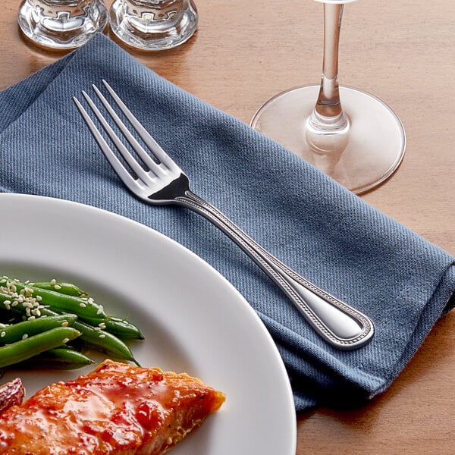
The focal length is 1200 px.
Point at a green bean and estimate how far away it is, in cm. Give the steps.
Pixel: (56, 359)
Opposite edges: (14, 365), (91, 359)
Apparent span = √((91 - 14)² + (365 - 359)²) = 77 px
Real span ≈ 3.1 cm
Distance from the camera = focal length × real span / apparent span = 1200 × 3.1 / 77 = 48.3 cm
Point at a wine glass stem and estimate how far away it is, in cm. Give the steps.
Pixel: (330, 73)
Opposite edges: (328, 127), (331, 3)
Apparent span = √((331 - 328)² + (127 - 3)²) = 124 px
Real span ≈ 6.0 cm
Distance from the camera = focal length × real span / apparent span = 1200 × 6.0 / 124 = 58.1 cm
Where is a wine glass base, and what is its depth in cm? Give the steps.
Pixel: (361, 139)
Opposite edges: (259, 109), (402, 156)
Apparent span = √((402 - 259)² + (156 - 109)²) = 151 px
Real span ≈ 7.5 cm
Distance from the camera = focal length × real span / apparent span = 1200 × 7.5 / 151 = 59.6 cm
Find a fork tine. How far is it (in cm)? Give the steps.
Pixel: (108, 151)
Opposite edges: (73, 96), (135, 191)
Apparent span = √((135 - 73)² + (191 - 96)²) = 113 px
Real span ≈ 5.2 cm
Distance from the camera = focal length × real span / apparent span = 1200 × 5.2 / 113 = 55.2 cm
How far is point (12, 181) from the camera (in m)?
0.552
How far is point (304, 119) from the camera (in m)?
0.606
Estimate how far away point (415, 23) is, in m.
0.644
